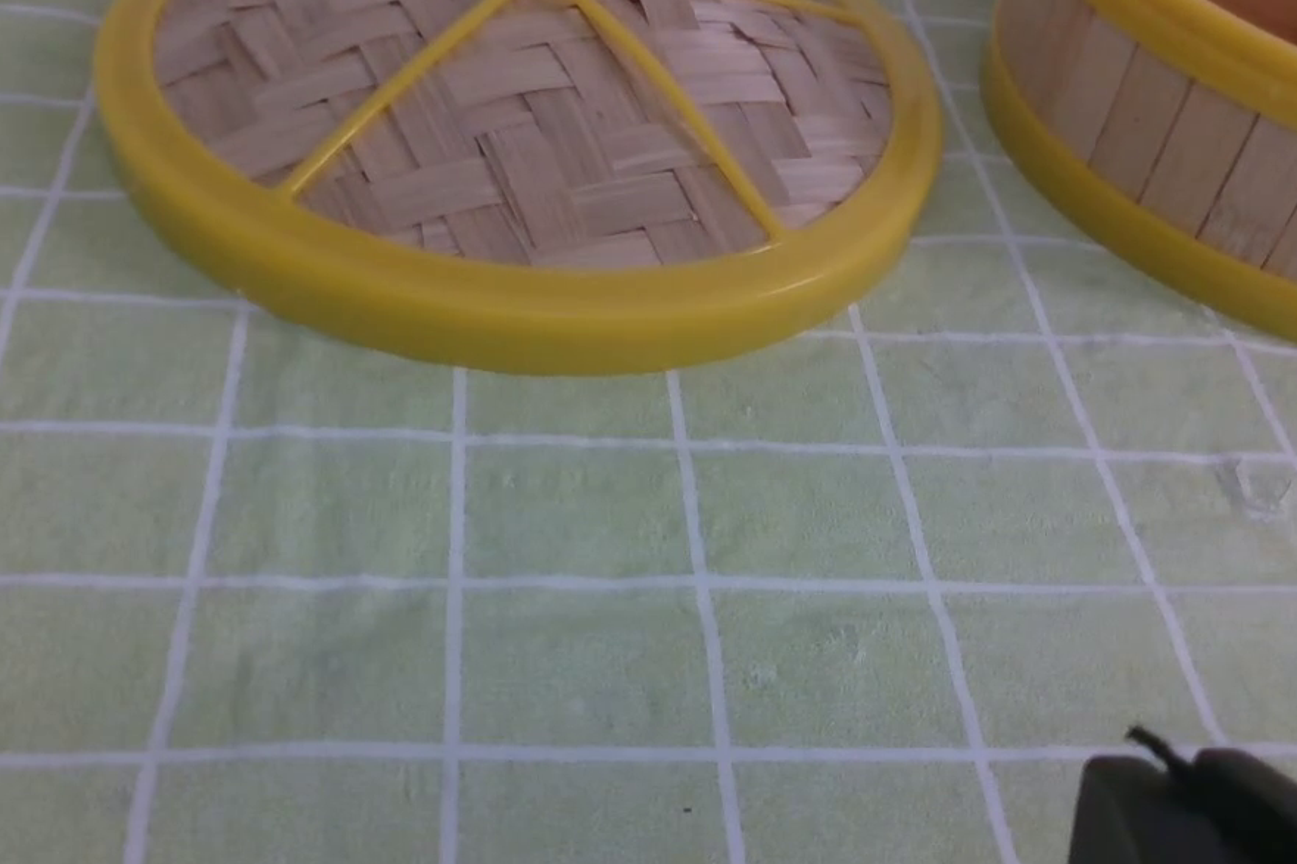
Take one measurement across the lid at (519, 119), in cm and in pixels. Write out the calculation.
Actual span ≈ 17.6 cm
Endpoints: (181, 119), (889, 119)
Apparent span = 889 - 181 = 708 px
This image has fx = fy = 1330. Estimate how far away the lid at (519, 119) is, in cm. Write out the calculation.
Depth = focal length · actual span / apparent span = 1330 · 17.6 / 708 = 33.1 cm
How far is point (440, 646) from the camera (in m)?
0.24
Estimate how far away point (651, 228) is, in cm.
30.3
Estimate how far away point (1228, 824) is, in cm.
10.1
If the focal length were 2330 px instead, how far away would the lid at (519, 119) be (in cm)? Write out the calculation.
Depth = focal length · actual span / apparent span = 2330 · 17.6 / 708 = 57.9 cm
